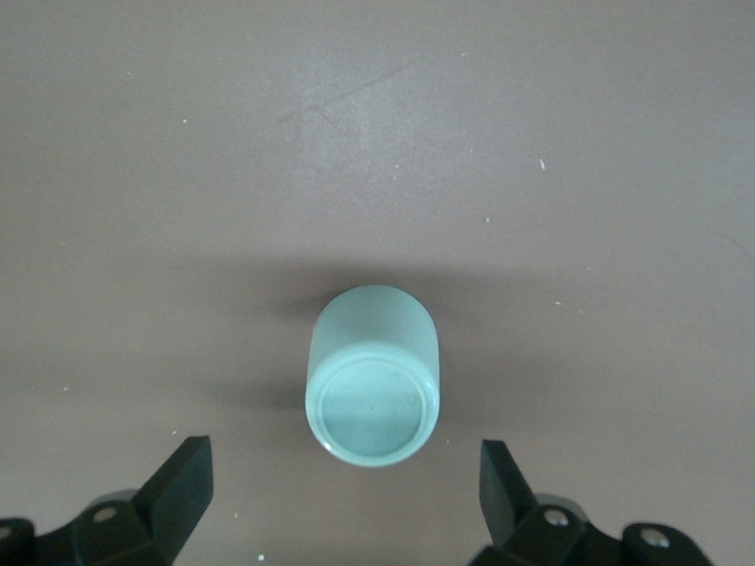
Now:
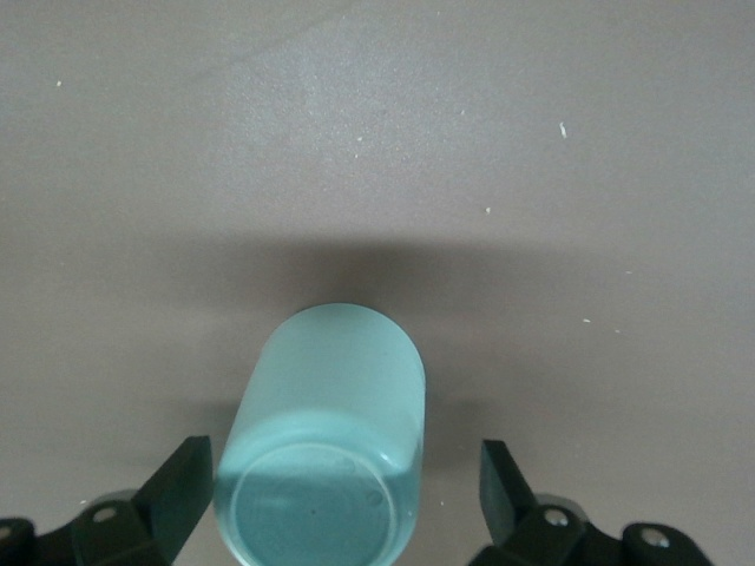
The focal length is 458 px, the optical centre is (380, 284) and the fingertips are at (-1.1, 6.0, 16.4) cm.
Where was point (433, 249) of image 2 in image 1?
[445, 253]
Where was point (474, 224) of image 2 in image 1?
[477, 230]
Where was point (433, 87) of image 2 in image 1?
[451, 131]
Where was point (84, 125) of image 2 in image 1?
[199, 151]
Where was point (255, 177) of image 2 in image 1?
[320, 191]
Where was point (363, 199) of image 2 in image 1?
[398, 209]
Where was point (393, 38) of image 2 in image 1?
[423, 96]
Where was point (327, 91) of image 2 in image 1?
[375, 132]
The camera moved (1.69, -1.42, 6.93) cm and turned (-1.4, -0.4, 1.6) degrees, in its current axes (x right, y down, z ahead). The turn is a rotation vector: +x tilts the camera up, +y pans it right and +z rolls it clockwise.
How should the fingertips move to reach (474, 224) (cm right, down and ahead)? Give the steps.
In image 1: (477, 230)
Lens distortion: small
With the camera's turn undone = (477, 230) rotated by (1.4, 0.4, -1.6) degrees = (479, 216)
Disparity in y = 216 − 224 = -8 px, too small to triangulate
Depth ≈ 18.6 cm
Right of the camera = (x − centre x) × depth ÷ focal length = (474 − 380) × 18.6 ÷ 458 = 3.8 cm
Down from the camera = (y − centre y) × depth ÷ focal length = (224 − 284) × 18.6 ÷ 458 = -2.4 cm
Offset = (right, down, depth) − fingertips = (3.8, -2.4, 18.6) − (-1.1, 6.0, 16.4) = (4.9, -8.4, 2.2) cm
Is that point where the fingertips would close? no
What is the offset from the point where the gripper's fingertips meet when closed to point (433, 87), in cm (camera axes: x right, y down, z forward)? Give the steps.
In image 1: (451, 131)
Lens distortion: small
With the camera's turn undone = (451, 131) rotated by (1.4, 0.4, -1.6) degrees = (450, 116)
Disparity in y = 116 − 87 = 29 px
Pixels from centre = 116 − 284 = -168 px
Depth = (focal length × move down − pixels from centre × move ahead) ÷ disparity = (458 × (-1.42) − (-168) × 6.93) ÷ 29 = (-650.36 − (-1164.24)) ÷ 29 = 513.88 ÷ 29 = 17.7 cm
Right of the camera = (x − centre x) × depth ÷ focal length = (433 − 380) × 17.7 ÷ 458 = 2.0 cm
Down from the camera = (y − centre y) × depth ÷ focal length = (87 − 284) × 17.7 ÷ 458 = -7.6 cm
Offset = (right, down, depth) − fingertips = (2.0, -7.6, 17.7) − (-1.1, 6.0, 16.4) = (3.1, -13.6, 1.3) cm
Is that point where the fingertips would close? no
